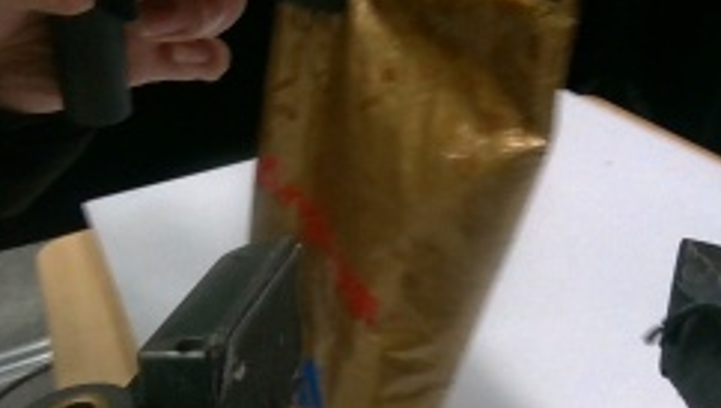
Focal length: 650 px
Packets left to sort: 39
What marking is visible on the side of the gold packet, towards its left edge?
There is a diagonal line of red marking on the packet.
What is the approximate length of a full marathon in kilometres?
About 42.2 kilometres
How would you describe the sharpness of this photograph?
Rather soft and blurry
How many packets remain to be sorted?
There are 39 packets left to sort.
depth check: the surface at (150, 326) vs the gold snack packet @ (415, 198), which is farther
Reply in plain English.
Of the surface at (150, 326) and the gold snack packet @ (415, 198), the more remote from the camera is the surface at (150, 326).
How far off is the surface at (504, 358) from whoever took this picture? Reply in plain English.
The photo places the surface at (504, 358) at a depth of 378 millimetres.
What's the range from the camera to the surface at (105, 123)? Reply in plain English.
Looking through the camera, the surface at (105, 123) is about 254 millimetres away.
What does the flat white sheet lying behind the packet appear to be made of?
The white sheet appears to be made of paper.
